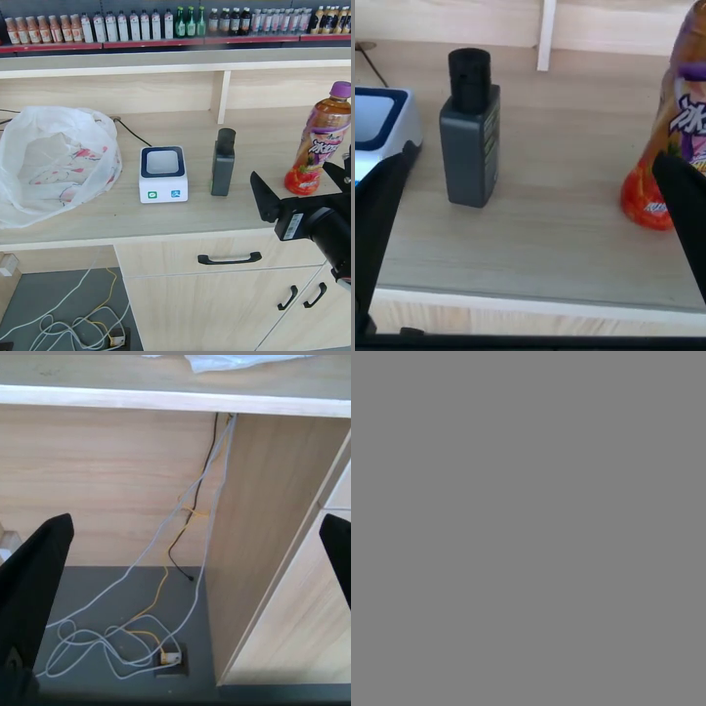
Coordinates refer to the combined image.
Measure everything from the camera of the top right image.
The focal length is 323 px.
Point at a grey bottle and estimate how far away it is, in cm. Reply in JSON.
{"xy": [469, 136], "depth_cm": 25.4}
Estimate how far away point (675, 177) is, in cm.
10.8
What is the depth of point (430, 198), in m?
0.324
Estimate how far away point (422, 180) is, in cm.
34.2
